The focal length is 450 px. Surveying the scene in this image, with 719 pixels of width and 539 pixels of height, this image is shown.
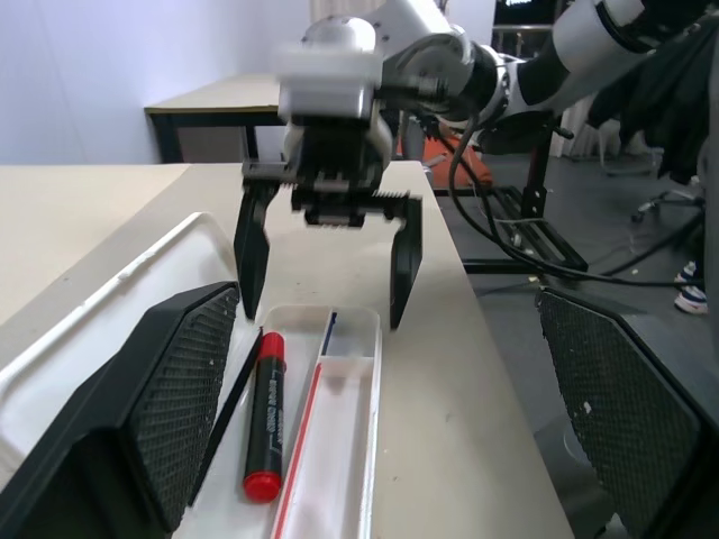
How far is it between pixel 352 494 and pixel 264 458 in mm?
45

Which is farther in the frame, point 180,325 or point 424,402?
point 424,402

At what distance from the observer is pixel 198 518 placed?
20.0 centimetres

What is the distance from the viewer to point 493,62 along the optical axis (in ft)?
1.179

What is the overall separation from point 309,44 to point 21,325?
0.312 metres

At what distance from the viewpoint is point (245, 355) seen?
0.290m

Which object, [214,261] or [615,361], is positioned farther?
[214,261]

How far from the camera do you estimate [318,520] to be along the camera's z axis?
0.646ft

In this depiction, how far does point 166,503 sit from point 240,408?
0.198 metres

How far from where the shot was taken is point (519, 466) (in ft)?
0.733

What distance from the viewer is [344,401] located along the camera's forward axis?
257 mm

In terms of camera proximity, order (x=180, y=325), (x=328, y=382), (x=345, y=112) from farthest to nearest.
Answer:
(x=328, y=382) → (x=345, y=112) → (x=180, y=325)

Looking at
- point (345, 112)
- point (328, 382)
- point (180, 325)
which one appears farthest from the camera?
point (328, 382)

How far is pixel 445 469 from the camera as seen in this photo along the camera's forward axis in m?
0.220

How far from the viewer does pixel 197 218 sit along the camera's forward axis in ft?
0.838

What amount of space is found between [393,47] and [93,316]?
23.2 centimetres

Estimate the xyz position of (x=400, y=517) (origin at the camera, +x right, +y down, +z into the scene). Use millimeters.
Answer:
(19, 112, 199)

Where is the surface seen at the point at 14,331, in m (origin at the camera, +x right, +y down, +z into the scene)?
(-0.265, 0.046, 0.334)

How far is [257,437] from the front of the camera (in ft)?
0.734

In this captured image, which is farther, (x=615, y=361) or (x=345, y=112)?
(x=345, y=112)

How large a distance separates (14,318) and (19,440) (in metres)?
0.253

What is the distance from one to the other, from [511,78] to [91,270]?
42.6 cm

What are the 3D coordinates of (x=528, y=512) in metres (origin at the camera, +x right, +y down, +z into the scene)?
(0.078, 0.111, 0.200)
